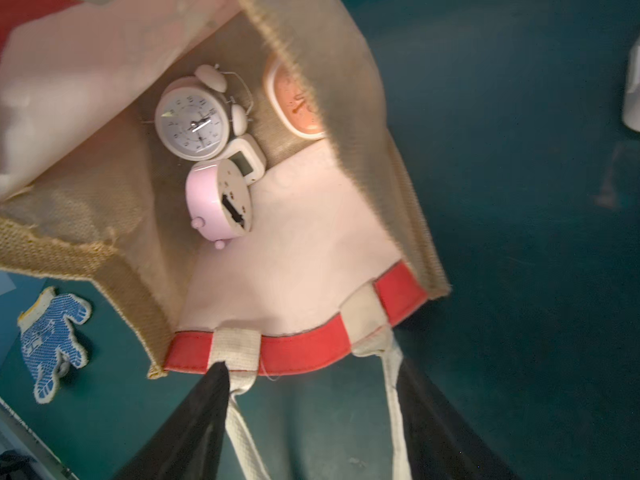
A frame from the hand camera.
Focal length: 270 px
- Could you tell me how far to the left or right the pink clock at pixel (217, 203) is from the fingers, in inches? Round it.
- 3in to the left.
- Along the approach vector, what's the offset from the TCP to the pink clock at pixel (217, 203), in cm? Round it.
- About 18cm.
